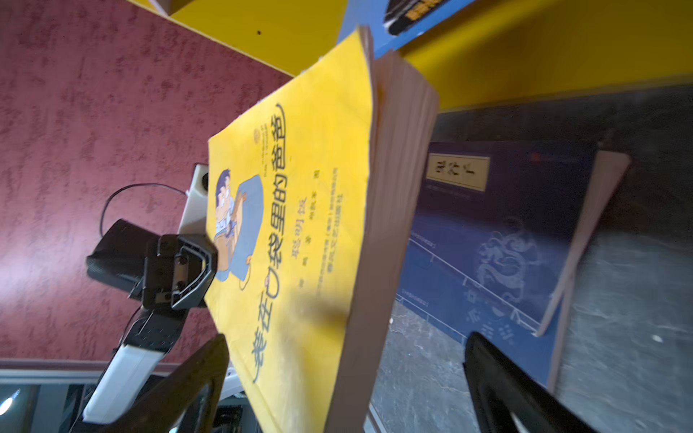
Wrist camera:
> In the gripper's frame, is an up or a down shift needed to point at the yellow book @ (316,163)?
up
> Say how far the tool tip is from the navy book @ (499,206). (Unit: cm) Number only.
19.6
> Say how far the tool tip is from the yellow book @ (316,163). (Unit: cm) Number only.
6.8
